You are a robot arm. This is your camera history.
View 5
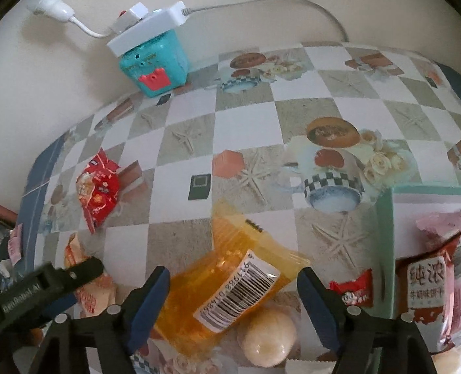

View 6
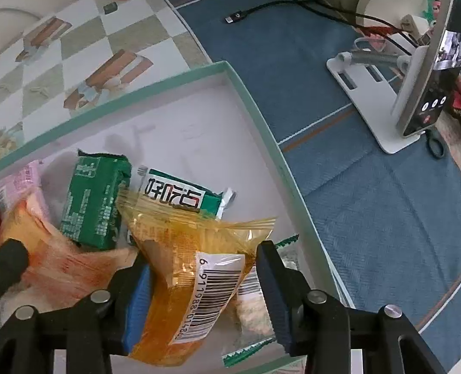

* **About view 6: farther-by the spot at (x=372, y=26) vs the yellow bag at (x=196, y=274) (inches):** 5.8
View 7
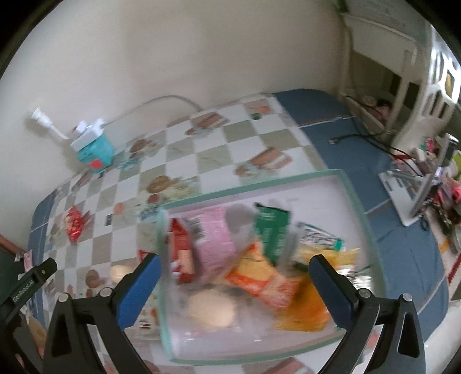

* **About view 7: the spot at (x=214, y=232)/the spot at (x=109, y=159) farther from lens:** spot at (x=109, y=159)
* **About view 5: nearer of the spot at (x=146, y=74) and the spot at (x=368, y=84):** spot at (x=368, y=84)
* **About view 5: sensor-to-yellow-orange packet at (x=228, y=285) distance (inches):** 3.8
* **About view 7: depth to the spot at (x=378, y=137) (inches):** 11.5
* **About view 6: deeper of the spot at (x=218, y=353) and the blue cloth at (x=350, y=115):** blue cloth at (x=350, y=115)
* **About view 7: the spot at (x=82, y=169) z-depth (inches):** 16.6
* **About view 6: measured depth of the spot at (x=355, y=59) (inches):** 8.6
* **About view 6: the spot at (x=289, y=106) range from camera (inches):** 8.9
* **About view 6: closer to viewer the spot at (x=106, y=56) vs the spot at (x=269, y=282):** spot at (x=269, y=282)
